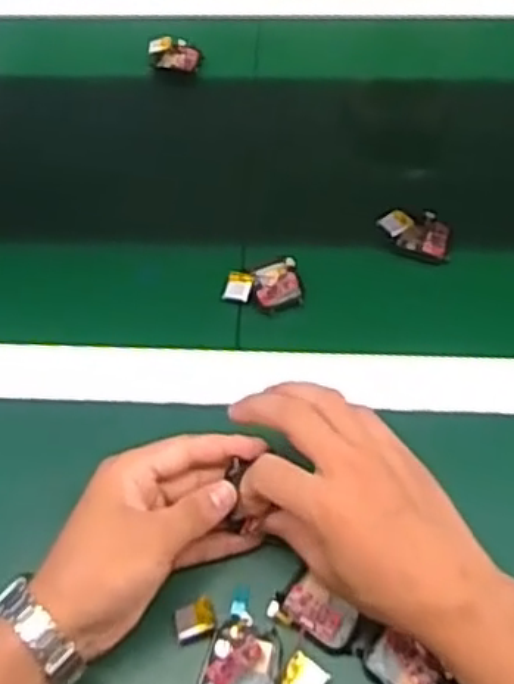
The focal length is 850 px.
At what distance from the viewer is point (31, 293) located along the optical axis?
62.1cm

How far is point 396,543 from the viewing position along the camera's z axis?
1.449ft

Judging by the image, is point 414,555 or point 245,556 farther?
point 245,556

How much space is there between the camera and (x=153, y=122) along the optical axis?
0.786 meters

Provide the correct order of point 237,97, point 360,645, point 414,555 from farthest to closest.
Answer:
point 237,97, point 360,645, point 414,555

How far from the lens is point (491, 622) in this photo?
0.426 meters

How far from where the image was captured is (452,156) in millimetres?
1223

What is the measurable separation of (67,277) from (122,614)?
0.848 feet

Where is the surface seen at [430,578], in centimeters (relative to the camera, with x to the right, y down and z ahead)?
(8.4, 11.2, 43.6)

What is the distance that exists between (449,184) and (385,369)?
0.691 metres

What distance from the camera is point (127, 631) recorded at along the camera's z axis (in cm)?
47.8

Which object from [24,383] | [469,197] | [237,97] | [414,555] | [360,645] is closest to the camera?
[414,555]

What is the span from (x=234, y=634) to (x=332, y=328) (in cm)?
21.6

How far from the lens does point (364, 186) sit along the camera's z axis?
127.8 cm

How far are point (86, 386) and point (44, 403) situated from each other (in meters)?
0.036

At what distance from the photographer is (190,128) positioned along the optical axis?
0.780 metres

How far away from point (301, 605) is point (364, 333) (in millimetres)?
198

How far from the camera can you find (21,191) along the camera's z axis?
2.798ft

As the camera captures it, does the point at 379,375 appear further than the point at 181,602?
Yes

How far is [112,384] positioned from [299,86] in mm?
762

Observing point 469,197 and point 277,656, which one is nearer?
point 277,656

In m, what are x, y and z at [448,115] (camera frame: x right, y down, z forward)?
(0.279, -0.329, 1.197)

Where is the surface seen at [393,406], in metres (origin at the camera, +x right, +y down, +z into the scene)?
(0.090, 0.040, 0.571)
